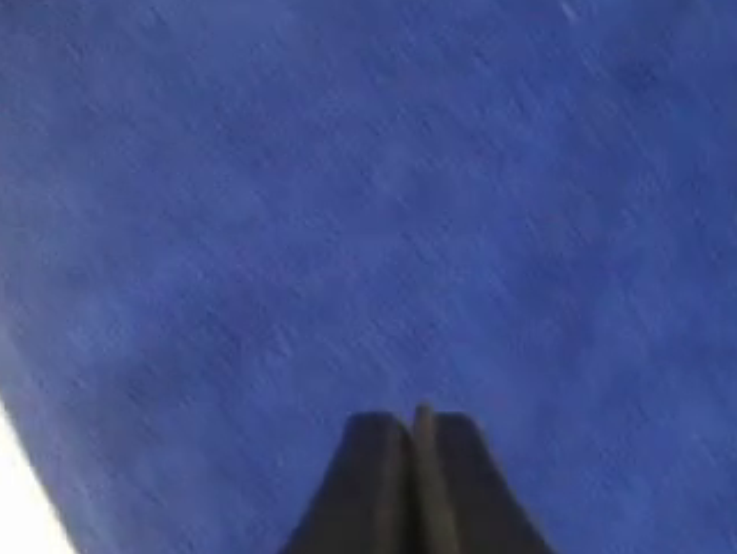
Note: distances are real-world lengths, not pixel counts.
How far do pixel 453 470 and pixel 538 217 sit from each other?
0.12 m

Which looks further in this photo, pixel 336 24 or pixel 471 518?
pixel 336 24

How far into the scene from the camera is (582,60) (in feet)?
0.70

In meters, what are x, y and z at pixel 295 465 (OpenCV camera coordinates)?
(-0.013, 0.034, 0.210)

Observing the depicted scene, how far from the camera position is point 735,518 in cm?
21.4

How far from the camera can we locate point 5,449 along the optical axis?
21.4 centimetres

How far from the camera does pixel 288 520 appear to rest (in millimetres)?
210

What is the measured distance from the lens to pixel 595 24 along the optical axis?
0.706 feet

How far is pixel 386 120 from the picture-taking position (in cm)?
21.2

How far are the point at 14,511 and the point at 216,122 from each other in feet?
0.26

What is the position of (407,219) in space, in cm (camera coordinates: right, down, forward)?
(0.7, -1.1, 21.2)

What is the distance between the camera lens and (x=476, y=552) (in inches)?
3.50

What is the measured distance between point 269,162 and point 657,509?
97 millimetres

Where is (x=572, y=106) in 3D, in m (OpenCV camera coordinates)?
(0.039, -0.033, 0.214)

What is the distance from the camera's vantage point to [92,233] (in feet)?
0.69

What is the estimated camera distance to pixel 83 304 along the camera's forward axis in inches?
8.20

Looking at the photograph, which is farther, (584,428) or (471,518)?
(584,428)

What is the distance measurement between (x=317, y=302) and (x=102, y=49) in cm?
6.2

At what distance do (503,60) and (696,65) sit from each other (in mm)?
38

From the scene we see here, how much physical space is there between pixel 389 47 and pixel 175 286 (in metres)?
0.06
